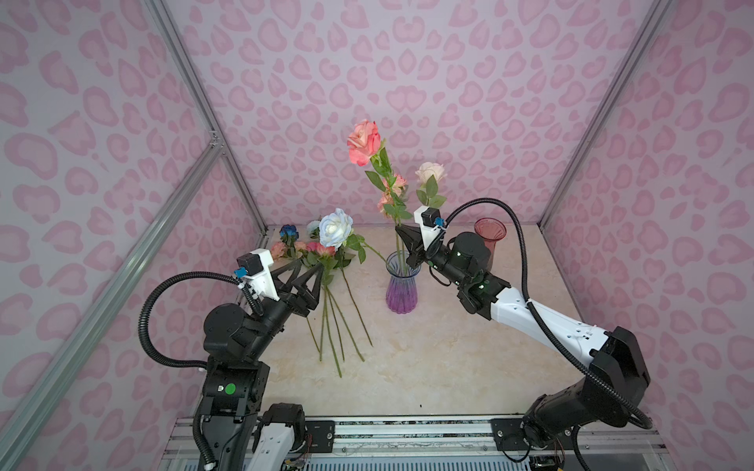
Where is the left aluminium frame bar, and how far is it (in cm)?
(194, 176), 81.5 cm
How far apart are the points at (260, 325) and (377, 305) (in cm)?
52.0
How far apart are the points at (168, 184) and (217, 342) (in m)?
0.58
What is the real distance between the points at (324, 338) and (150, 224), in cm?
54.5
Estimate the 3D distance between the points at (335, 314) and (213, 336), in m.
0.57
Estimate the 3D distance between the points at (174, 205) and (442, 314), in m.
0.82
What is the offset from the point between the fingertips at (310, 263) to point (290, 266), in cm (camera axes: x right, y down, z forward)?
-4.2, 0.7, 0.0
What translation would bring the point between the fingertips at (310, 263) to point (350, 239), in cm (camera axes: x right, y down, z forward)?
7.5, -5.1, 4.5
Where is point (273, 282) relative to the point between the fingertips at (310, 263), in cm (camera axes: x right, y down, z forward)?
-3.9, 3.0, -9.2
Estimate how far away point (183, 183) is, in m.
0.79
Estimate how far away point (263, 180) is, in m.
1.10
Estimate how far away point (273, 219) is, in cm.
124.9
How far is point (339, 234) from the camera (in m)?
0.62
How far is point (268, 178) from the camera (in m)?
1.09
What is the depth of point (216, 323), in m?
0.43
